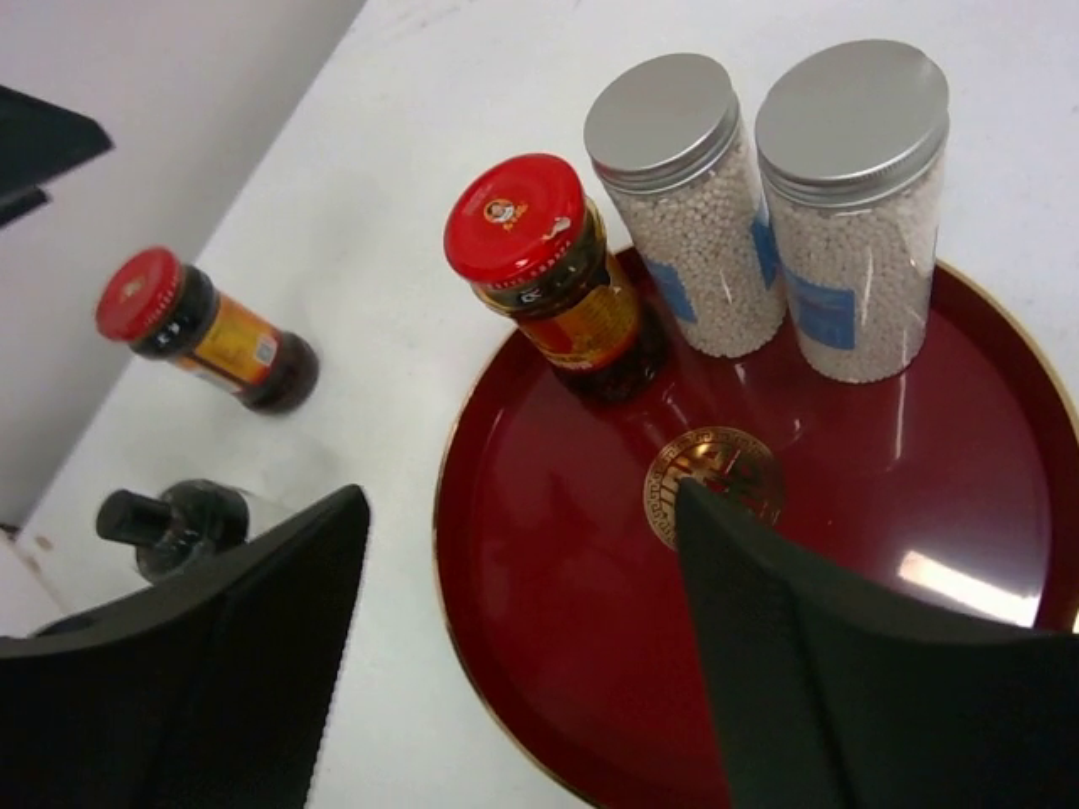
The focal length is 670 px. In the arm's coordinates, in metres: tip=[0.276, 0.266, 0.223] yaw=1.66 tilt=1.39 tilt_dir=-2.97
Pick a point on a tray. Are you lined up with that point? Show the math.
Tray: at (931, 479)
Going straight down, the gripper lands at: (718, 637)
Error right in the picture ≈ 0.105 m
Error up in the picture ≈ 0.059 m
Picture right, in the arm's axes = (cos(yaw), sin(yaw)) = (cos(1.66), sin(1.66)) = (-0.089, 0.996)
Picture up, in the arm's axes = (-sin(yaw), cos(yaw)) = (-0.996, -0.089)
Move = error right * picture right + error up * picture up = 0.105 * (-0.089, 0.996) + 0.059 * (-0.996, -0.089) = (-0.068, 0.099) m
Goal = tip + move = (0.276, 0.266) + (-0.068, 0.099) = (0.208, 0.365) m
Length of the move = sqrt((-0.068)^2 + 0.099^2) = 0.120 m
Lined up (within 0.02 m)? 0.120 >= 0.02, so no
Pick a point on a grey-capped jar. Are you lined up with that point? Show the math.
Grey-capped jar: at (665, 133)
Going straight down, the gripper lands at: (718, 637)
Error right in the picture ≈ 0.036 m, ignoring height (the point only appears left of the landing spot because of the viewpoint)
Error up in the picture ≈ 0.149 m
Picture right, in the arm's axes = (cos(yaw), sin(yaw)) = (cos(1.66), sin(1.66)) = (-0.089, 0.996)
Picture up, in the arm's axes = (-sin(yaw), cos(yaw)) = (-0.996, -0.089)
Move = error right * picture right + error up * picture up = 0.036 * (-0.089, 0.996) + 0.149 * (-0.996, -0.089) = (-0.152, 0.023) m
Goal = tip + move = (0.276, 0.266) + (-0.152, 0.023) = (0.124, 0.289) m
Length of the move = sqrt((-0.152)^2 + 0.023^2) = 0.154 m
Lined up (within 0.02 m)? 0.154 >= 0.02, so no
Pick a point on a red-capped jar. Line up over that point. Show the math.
Red-capped jar: at (526, 236)
Going straight down, the gripper lands at: (718, 637)
Error right in the picture ≈ -0.026 m
Error up in the picture ≈ 0.136 m
Picture right, in the arm's axes = (cos(yaw), sin(yaw)) = (cos(1.66), sin(1.66)) = (-0.089, 0.996)
Picture up, in the arm's axes = (-sin(yaw), cos(yaw)) = (-0.996, -0.089)
Move = error right * picture right + error up * picture up = -0.026 * (-0.089, 0.996) + 0.136 * (-0.996, -0.089) = (-0.133, -0.038) m
Goal = tip + move = (0.276, 0.266) + (-0.133, -0.038) = (0.143, 0.228) m
Length of the move = sqrt((-0.133)^2 + (-0.038)^2) = 0.138 m
Lined up to begin with (within 0.02 m)? 0.138 >= 0.02, so no
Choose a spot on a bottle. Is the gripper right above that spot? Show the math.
Bottle: at (177, 530)
Going straight down, the gripper lands at: (718, 637)
Error right in the picture ≈ -0.234 m
Error up in the picture ≈ 0.053 m
Picture right, in the arm's axes = (cos(yaw), sin(yaw)) = (cos(1.66), sin(1.66)) = (-0.089, 0.996)
Picture up, in the arm's axes = (-sin(yaw), cos(yaw)) = (-0.996, -0.089)
Move = error right * picture right + error up * picture up = -0.234 * (-0.089, 0.996) + 0.053 * (-0.996, -0.089) = (-0.032, -0.238) m
Goal = tip + move = (0.276, 0.266) + (-0.032, -0.238) = (0.244, 0.028) m
Length of the move = sqrt((-0.032)^2 + (-0.238)^2) = 0.240 m
Lined up (within 0.02 m)? 0.240 >= 0.02, so no
